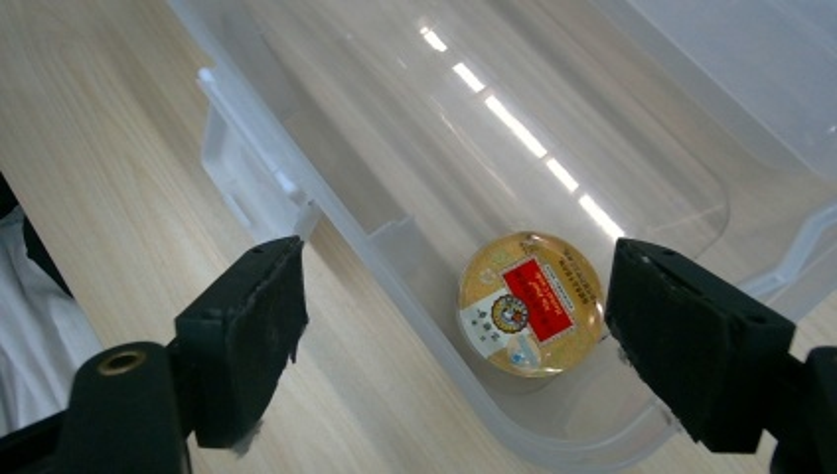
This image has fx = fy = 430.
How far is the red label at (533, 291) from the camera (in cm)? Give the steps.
Real span ≈ 3.7 cm
Opposite edges: (517, 264), (557, 333)
Apparent span = √((557 - 517)² + (333 - 264)²) = 80 px
Depth = focal length × real span / apparent span = 430 × 3.7 / 80 = 19.9 cm
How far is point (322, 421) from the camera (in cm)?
22.3
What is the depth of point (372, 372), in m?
0.227
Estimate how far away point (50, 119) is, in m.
0.271
